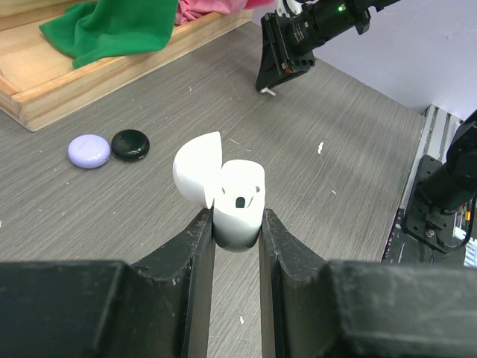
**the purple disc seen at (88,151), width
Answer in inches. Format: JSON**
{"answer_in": 1.9}

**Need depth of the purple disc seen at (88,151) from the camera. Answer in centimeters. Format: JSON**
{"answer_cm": 36.0}

